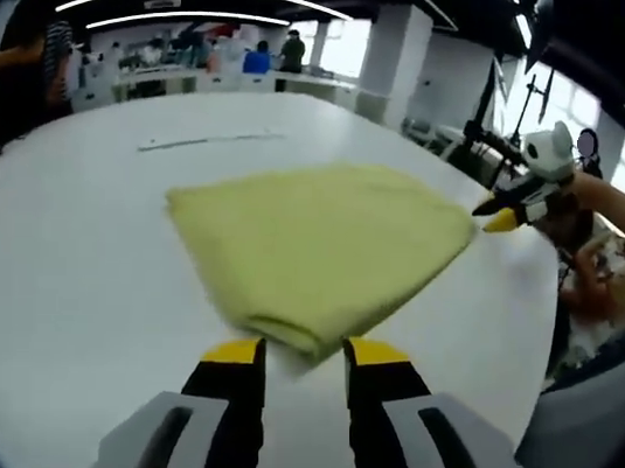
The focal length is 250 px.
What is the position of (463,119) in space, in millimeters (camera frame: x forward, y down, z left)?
(3572, -2078, -2766)

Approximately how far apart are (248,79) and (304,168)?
88.24 inches

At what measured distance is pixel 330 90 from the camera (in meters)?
2.689

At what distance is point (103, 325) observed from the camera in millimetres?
115

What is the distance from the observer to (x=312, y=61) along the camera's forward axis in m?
5.078

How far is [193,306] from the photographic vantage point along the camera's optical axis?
0.496 feet

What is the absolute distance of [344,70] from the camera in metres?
4.625

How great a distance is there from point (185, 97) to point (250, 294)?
0.856m

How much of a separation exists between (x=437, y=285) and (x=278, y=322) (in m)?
0.160

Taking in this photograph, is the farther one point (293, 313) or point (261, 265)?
point (261, 265)

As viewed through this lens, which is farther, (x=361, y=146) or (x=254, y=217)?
(x=361, y=146)

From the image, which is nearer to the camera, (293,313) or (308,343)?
(308,343)

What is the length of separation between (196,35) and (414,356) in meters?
6.752

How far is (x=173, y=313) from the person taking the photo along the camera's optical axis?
0.143 m

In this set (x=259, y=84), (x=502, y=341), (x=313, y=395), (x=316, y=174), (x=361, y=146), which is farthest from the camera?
(x=259, y=84)

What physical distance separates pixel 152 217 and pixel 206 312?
125 mm

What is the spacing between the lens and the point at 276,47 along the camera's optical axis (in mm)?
5032

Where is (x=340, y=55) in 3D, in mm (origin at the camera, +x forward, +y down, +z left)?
(4537, -4033, -671)

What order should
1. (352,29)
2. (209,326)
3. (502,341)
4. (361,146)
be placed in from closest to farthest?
(209,326) → (502,341) → (361,146) → (352,29)

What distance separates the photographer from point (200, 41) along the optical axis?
4.121 metres

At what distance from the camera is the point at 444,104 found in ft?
12.286

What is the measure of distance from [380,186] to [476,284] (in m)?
0.194

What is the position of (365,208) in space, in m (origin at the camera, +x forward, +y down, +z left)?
(0.293, -0.031, -0.063)
